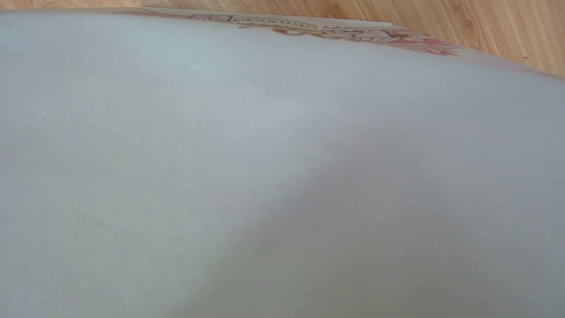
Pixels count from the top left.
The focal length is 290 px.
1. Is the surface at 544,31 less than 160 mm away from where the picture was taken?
No.
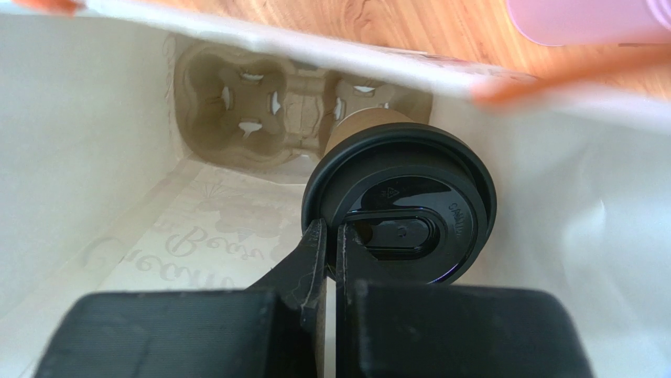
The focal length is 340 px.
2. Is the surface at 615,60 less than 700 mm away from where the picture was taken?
Yes.
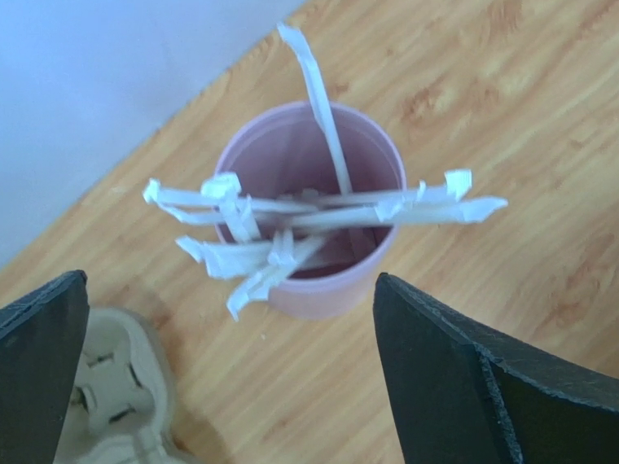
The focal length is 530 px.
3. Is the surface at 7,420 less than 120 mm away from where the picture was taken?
Yes.
